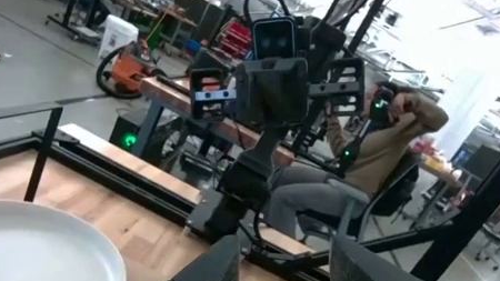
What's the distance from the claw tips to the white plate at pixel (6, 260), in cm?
Something like 34.1 cm.
